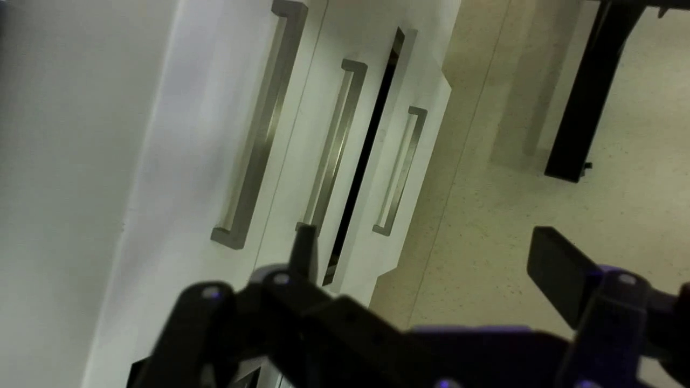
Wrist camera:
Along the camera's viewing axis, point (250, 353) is 4.6 inches out.
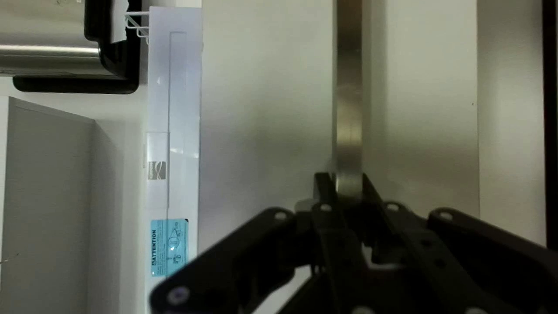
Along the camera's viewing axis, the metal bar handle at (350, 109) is 6.2 inches out.
